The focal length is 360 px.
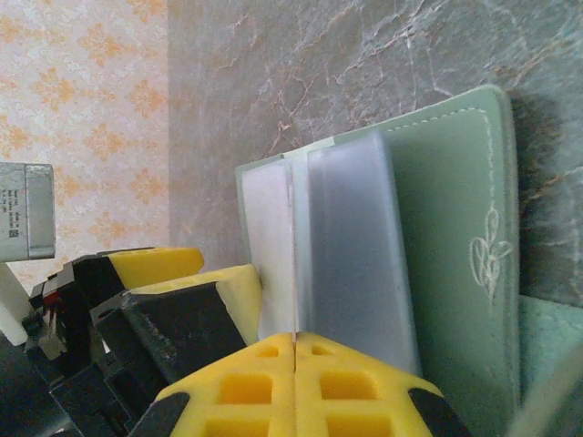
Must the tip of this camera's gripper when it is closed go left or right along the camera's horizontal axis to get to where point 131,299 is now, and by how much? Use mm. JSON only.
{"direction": "left", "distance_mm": 63}

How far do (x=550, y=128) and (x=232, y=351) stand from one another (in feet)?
0.452

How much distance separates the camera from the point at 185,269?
10.25 inches

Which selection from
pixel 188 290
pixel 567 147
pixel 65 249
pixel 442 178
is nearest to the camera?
pixel 567 147

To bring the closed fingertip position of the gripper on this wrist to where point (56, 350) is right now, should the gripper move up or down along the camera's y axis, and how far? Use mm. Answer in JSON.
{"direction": "down", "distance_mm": 19}

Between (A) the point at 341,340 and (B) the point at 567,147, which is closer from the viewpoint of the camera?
(B) the point at 567,147

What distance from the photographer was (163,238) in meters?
0.626

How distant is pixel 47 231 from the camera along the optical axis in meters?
0.155

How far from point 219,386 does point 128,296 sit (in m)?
0.090

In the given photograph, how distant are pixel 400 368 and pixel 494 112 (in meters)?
0.066

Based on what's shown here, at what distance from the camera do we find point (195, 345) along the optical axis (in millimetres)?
144

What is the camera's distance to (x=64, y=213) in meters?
0.554

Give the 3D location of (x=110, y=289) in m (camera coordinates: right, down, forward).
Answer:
(-0.122, 0.049, 0.234)

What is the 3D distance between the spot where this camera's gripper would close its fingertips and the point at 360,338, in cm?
2.3

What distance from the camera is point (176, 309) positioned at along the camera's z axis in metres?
0.140

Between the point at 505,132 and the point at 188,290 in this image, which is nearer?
the point at 505,132

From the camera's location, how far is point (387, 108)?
0.343ft

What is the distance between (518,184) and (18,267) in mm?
672

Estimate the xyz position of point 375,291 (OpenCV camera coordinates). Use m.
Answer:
(0.022, 0.021, 0.099)

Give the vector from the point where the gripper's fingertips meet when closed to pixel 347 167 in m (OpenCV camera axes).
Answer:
(0.015, -0.049, 0.012)

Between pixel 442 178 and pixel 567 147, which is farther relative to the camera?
pixel 442 178

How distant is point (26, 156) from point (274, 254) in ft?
1.757

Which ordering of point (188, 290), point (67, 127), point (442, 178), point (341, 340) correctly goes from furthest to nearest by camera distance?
1. point (67, 127)
2. point (188, 290)
3. point (341, 340)
4. point (442, 178)

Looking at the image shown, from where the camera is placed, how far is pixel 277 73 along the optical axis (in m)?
0.175

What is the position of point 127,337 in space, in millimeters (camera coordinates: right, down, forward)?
(-63, 46, 134)

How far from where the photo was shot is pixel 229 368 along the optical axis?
7.3cm

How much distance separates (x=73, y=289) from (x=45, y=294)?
0.014m
